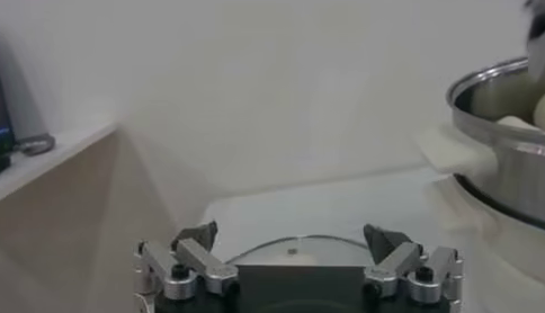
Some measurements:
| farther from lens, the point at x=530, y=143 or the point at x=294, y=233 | the point at x=294, y=233 |
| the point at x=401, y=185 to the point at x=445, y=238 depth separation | 151 mm |
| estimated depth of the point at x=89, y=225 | 892 mm |
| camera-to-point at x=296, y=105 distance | 711 mm |
